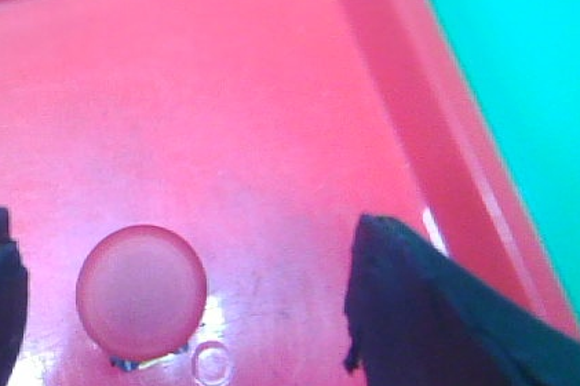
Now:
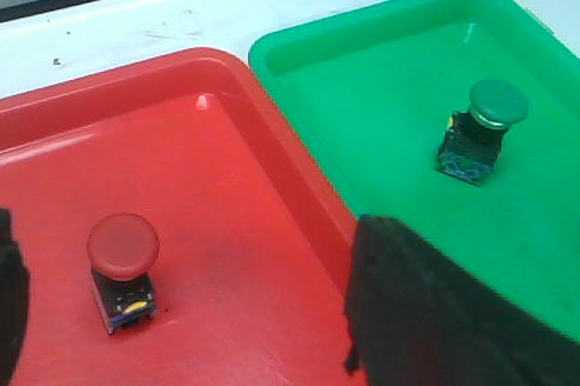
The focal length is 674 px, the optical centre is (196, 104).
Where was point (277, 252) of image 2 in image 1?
hidden
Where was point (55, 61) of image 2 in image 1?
out of view
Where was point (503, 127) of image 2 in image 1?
out of view
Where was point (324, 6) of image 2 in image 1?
out of view
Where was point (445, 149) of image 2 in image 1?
out of view
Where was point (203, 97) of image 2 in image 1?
out of view
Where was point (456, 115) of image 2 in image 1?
out of view
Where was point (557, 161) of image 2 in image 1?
out of view
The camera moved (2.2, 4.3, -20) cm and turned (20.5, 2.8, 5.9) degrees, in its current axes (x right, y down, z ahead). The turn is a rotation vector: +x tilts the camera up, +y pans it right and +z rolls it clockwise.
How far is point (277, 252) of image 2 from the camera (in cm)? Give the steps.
In image 1: hidden, so can't triangulate
Estimated depth ≈ 44.5 cm
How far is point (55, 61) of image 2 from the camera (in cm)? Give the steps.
In image 1: out of view, so can't triangulate
Estimated depth ≈ 55.0 cm
